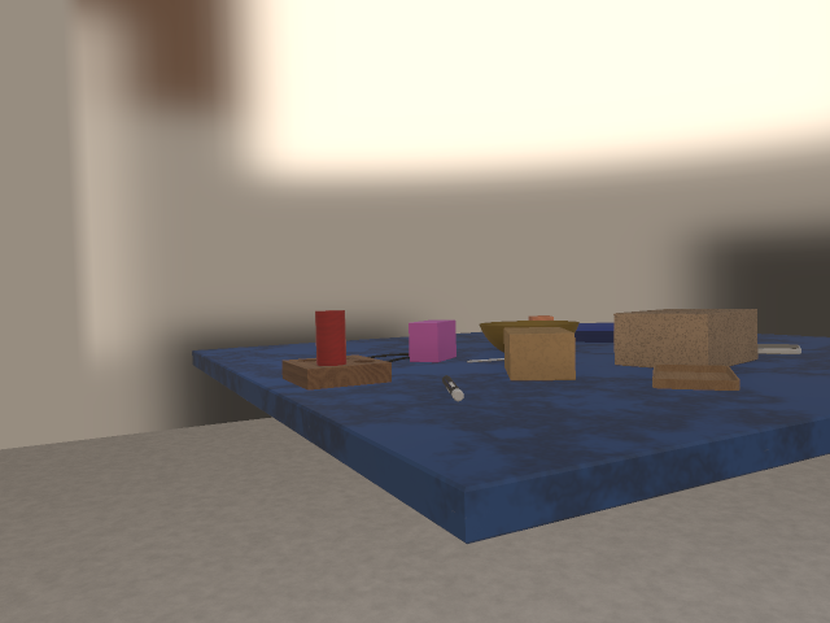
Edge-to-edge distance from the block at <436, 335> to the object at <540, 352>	117 mm
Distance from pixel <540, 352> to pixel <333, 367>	227 mm
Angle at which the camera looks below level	2°
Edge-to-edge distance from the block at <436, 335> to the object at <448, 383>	190 mm
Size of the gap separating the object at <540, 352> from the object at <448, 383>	67 mm
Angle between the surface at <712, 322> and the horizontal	90°
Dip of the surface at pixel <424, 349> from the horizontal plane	90°
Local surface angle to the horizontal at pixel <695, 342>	90°
